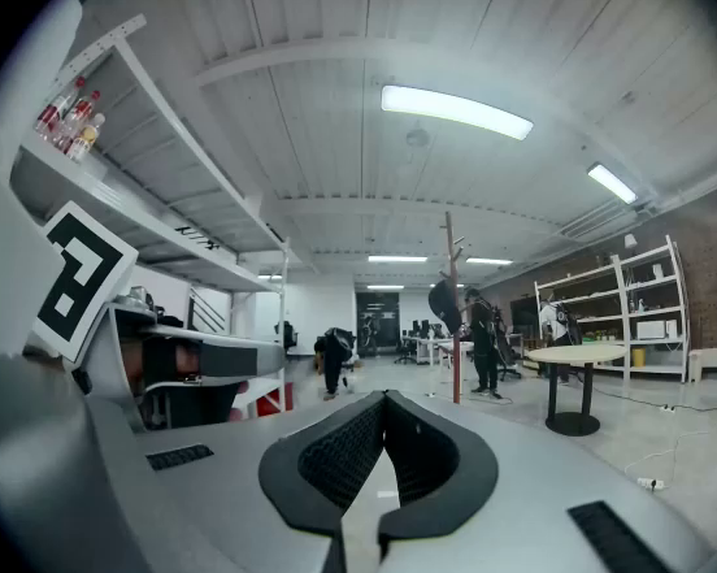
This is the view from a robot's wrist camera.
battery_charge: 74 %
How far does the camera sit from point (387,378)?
Approx. 3.65 m
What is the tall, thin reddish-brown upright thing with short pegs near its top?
It is a coat stand.
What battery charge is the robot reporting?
74 %
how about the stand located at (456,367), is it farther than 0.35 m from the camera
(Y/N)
Y
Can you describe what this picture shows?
A wide-angle view from a gripper shows a large, bright workroom with white shelving, a round table, a coat stand and a few people in the background.
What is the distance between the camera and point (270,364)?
Approx. 0.14 m
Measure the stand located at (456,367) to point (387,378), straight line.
Approx. 3.19 m
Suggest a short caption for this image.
Gripper's view of a busy workroom
